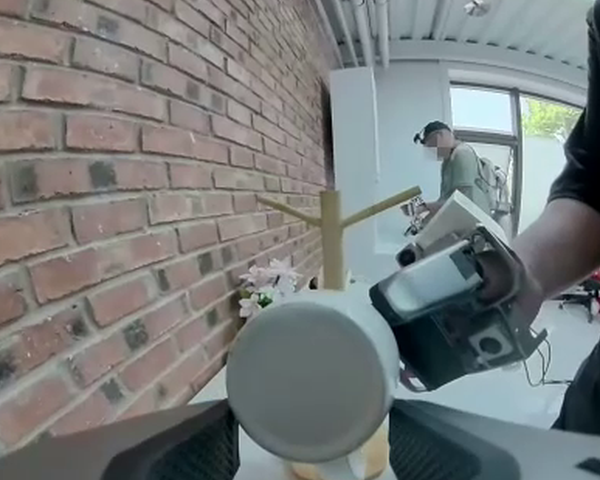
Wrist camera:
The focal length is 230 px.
<question>What's the range from the camera to the mug tree at [331, 233]?</question>
<answer>Close to 0.209 meters.</answer>
<question>Compared with the cup at [307, 370], is the point at [467, 369] farther from the camera?</question>
<answer>Yes.</answer>
<question>What depth would a depth sensor at the camera report for the point at [107, 325]?</question>
<answer>Looks like 0.260 meters.</answer>
<question>Which is farther away in this picture, the point at [403, 92] or the point at [422, 290]?</question>
<answer>Probably the point at [403, 92].</answer>
